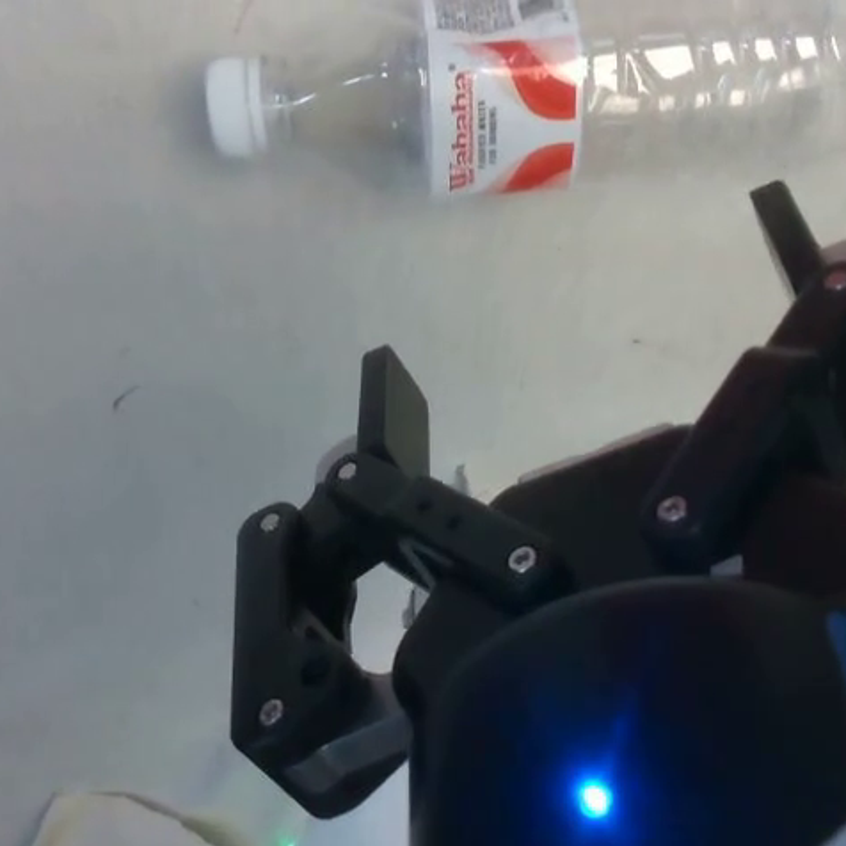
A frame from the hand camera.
Exchanging the label located at (x=503, y=57) with the cap located at (x=239, y=134), does the label located at (x=503, y=57) travel toward the image's left or right side? left
Printed on a clear overhead transparency and flipped over, which side of the bottle located at (x=484, y=96) would the cap located at (x=239, y=134) show up on, right or left? right
